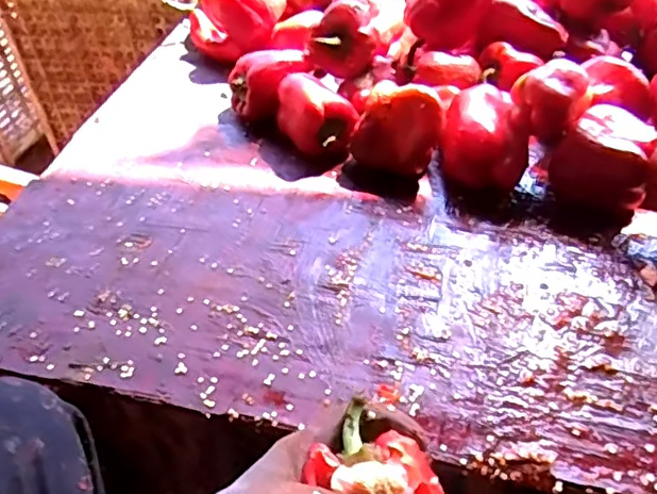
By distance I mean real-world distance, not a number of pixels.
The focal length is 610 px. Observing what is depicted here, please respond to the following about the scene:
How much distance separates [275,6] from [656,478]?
0.638 meters

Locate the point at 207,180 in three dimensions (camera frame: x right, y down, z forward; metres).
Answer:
(-0.123, -0.068, 0.622)

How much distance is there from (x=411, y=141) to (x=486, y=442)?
29.1cm

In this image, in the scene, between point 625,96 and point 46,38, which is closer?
point 625,96

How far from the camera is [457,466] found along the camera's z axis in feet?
1.337

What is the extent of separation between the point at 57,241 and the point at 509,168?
1.410 feet

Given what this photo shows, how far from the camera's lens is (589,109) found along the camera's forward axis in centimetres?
57.3

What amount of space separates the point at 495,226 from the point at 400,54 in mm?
285

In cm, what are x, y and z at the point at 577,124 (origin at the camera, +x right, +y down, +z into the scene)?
(23.1, -11.4, 56.5)

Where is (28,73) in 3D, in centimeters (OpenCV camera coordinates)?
(-53.2, -30.6, 107.9)

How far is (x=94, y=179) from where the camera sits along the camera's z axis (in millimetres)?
627

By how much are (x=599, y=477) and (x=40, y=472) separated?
0.354m

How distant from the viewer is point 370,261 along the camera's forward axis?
53.9 cm

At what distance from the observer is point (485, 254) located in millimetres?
543

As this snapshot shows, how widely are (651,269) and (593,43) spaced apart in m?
0.311

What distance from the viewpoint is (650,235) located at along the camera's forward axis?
1.847 feet

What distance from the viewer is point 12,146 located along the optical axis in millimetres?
1214

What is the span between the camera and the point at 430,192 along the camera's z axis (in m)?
0.606

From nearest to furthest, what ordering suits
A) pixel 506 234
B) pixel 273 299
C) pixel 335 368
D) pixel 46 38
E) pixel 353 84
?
pixel 335 368
pixel 273 299
pixel 506 234
pixel 353 84
pixel 46 38

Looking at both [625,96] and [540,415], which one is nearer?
[540,415]

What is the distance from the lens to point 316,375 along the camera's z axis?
18.02 inches

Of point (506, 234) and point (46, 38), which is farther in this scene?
point (46, 38)

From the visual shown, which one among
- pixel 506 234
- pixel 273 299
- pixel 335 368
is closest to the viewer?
pixel 335 368
